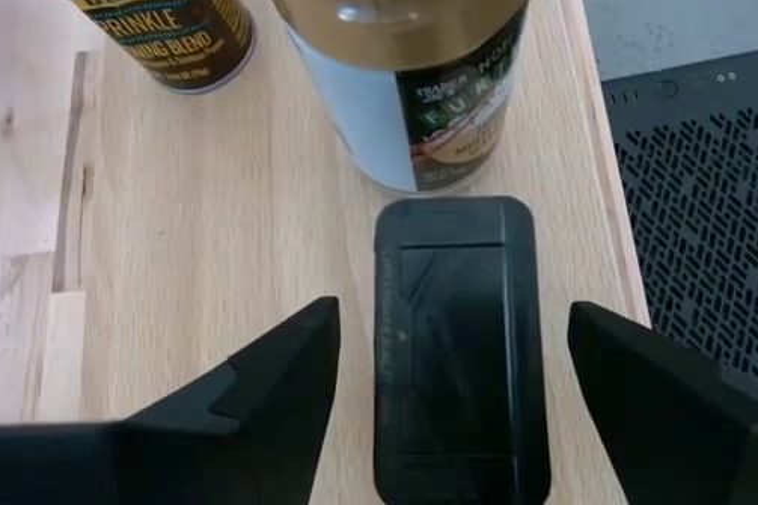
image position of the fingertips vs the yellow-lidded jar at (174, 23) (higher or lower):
lower
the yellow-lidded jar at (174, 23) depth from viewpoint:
17 centimeters
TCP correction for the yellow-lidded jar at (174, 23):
left by 9 centimeters; up by 7 centimeters
